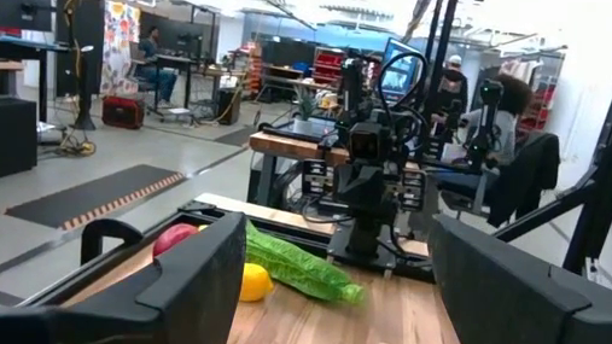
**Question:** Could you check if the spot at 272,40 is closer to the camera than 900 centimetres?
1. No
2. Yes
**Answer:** 2

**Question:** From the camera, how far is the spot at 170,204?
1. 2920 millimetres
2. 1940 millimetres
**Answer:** 1

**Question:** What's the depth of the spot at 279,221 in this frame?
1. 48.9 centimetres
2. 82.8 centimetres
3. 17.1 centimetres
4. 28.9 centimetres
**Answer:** 2

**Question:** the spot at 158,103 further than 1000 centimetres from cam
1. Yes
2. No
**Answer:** 2

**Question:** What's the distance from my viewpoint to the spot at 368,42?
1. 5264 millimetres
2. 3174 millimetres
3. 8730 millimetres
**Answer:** 1

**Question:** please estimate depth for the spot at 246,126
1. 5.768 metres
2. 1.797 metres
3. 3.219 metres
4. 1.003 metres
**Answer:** 1

